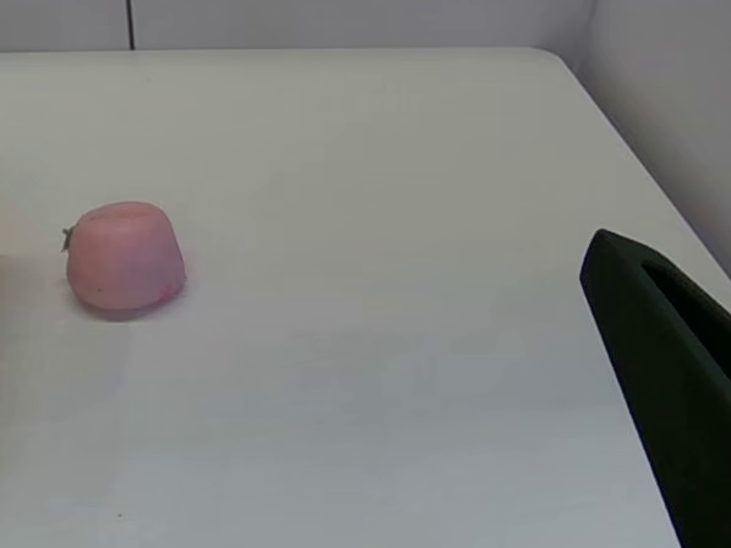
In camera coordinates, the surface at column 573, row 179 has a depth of 597 millimeters.
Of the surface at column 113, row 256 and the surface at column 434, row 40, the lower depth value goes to the surface at column 113, row 256.
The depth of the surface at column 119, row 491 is 335 millimeters.
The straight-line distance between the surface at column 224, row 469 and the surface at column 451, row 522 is 101 millimeters.
